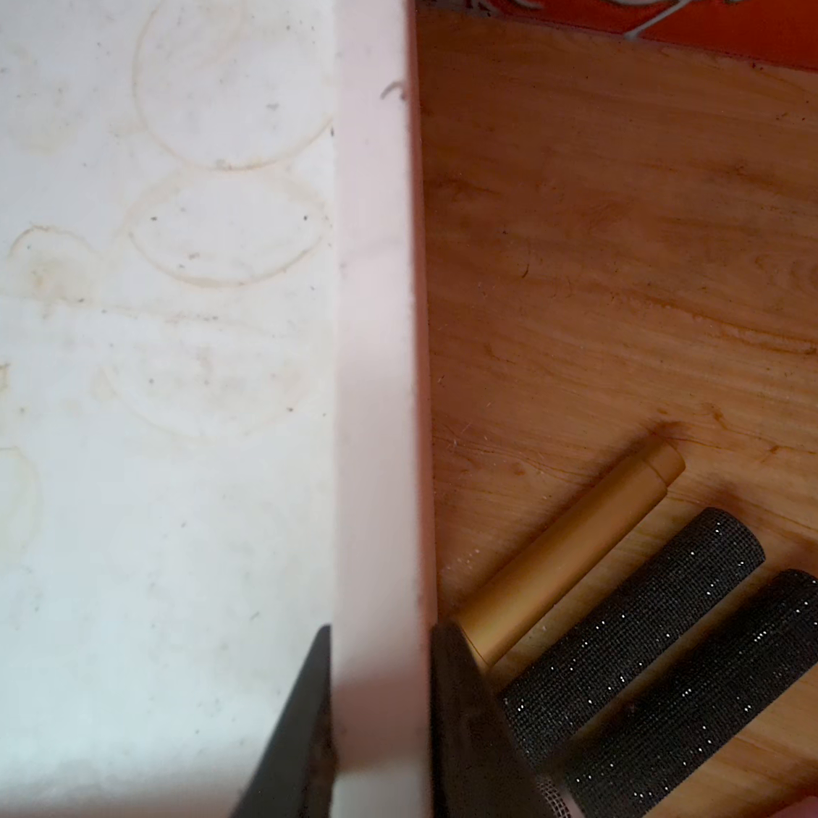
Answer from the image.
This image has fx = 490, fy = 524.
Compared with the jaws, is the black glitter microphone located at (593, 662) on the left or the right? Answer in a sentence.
The answer is right.
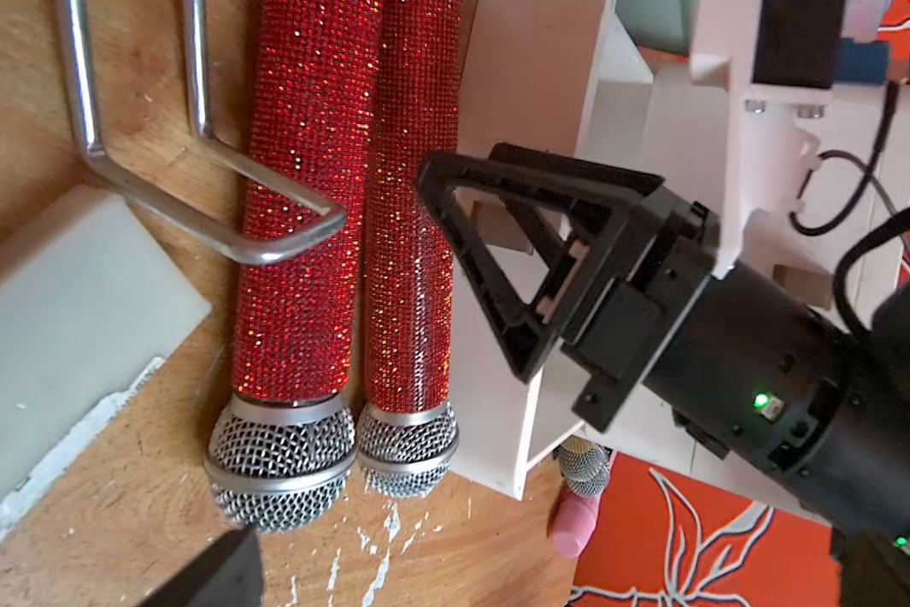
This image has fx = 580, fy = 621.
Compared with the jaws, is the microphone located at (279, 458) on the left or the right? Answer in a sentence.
The answer is left.
